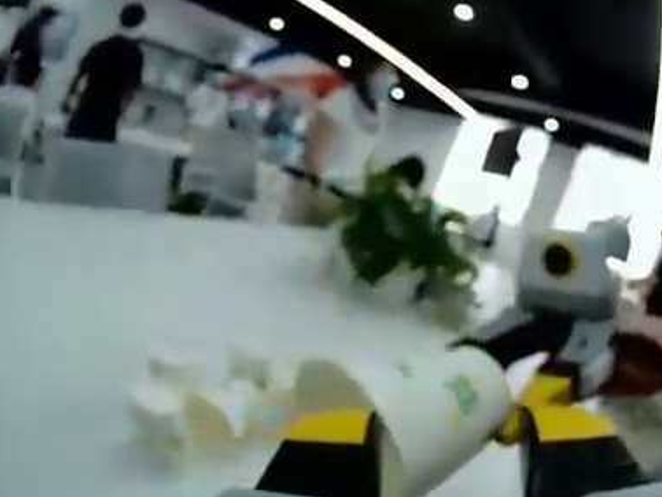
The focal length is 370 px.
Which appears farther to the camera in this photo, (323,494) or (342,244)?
(342,244)

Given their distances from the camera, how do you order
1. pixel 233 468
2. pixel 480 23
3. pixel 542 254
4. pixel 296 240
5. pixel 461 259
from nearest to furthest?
1. pixel 542 254
2. pixel 233 468
3. pixel 461 259
4. pixel 296 240
5. pixel 480 23

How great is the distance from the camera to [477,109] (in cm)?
492.7

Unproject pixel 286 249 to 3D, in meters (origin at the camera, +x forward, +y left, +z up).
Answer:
(1.137, 0.138, -0.003)

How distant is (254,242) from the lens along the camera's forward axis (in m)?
1.10

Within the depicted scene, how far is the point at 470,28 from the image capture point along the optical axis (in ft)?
10.39

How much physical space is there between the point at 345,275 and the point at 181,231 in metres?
0.48

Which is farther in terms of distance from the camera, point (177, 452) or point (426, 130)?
point (426, 130)

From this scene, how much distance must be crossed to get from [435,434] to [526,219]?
5.18 metres

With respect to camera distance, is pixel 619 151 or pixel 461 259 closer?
pixel 461 259

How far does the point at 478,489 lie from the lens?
35.5 centimetres

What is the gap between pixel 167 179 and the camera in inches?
100.48

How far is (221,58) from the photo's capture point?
449.6 centimetres

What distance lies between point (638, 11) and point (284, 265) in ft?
9.43

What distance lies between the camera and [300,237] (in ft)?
4.35

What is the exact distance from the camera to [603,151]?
12.919 feet

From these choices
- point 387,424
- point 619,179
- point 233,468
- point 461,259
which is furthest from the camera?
point 619,179

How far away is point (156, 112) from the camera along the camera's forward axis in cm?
427.1

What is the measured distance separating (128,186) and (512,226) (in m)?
4.59

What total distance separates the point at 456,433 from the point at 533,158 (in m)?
5.38

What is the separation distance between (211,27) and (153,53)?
0.85m

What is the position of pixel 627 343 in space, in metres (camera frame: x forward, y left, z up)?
(0.197, -0.206, -0.071)

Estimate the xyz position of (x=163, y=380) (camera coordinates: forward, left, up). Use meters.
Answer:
(0.326, 0.173, -0.124)
